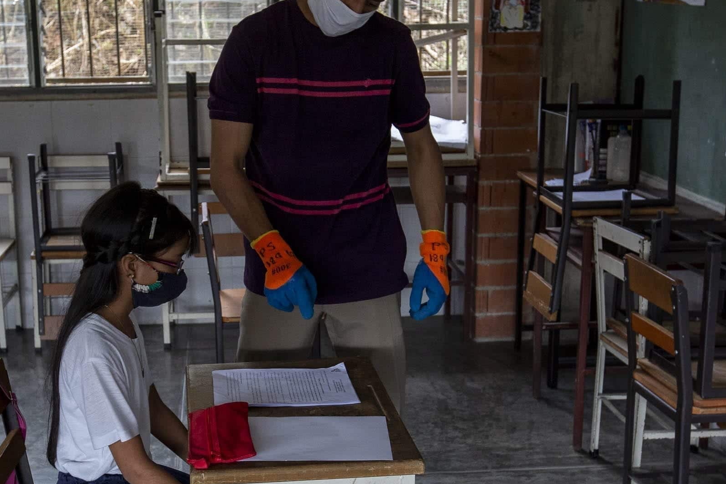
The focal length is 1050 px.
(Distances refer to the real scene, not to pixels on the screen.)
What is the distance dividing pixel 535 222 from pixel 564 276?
12.1 inches

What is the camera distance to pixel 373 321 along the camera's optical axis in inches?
93.0

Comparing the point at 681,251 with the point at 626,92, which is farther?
the point at 626,92

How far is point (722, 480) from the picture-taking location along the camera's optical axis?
328 centimetres

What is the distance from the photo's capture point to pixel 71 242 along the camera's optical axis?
4.57 meters

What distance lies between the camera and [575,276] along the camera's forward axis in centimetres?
455

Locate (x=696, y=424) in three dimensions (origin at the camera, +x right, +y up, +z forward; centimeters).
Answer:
(102, -56, 322)

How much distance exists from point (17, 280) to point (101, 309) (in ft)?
10.8

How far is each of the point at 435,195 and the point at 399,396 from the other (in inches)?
19.0

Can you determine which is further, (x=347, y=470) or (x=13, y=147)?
(x=13, y=147)

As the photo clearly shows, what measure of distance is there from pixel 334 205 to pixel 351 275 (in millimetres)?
160

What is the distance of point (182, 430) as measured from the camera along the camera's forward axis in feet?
7.03

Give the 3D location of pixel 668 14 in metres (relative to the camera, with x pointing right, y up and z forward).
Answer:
(1.15, 0.85, 3.95)

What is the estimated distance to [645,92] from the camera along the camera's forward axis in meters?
4.22

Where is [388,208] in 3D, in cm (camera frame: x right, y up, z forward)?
(6, 8, 239)

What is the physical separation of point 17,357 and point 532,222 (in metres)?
2.35

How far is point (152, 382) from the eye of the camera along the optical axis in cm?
212

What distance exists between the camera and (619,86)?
178 inches

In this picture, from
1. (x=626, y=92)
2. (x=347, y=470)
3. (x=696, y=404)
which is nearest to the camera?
(x=347, y=470)

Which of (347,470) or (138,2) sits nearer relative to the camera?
(347,470)

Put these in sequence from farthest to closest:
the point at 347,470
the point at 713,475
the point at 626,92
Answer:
the point at 626,92 → the point at 713,475 → the point at 347,470

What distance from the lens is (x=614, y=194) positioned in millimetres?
3798

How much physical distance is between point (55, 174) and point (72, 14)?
75 centimetres
